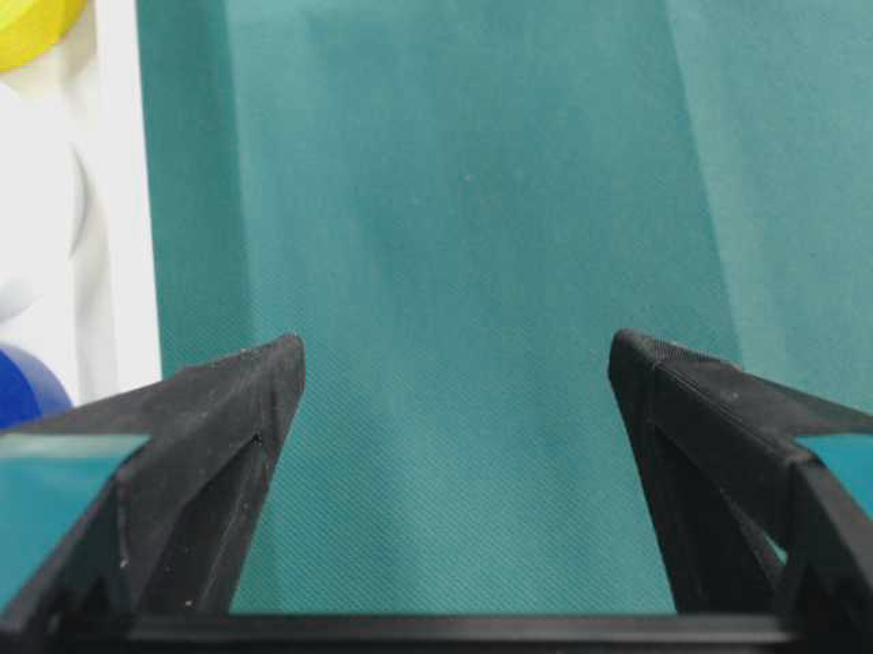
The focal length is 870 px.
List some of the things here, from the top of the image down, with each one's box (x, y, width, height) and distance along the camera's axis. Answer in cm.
- white tray: [0, 0, 161, 405], 25.8 cm
- white round object: [0, 83, 85, 237], 25.2 cm
- blue round object: [0, 345, 72, 84], 23.6 cm

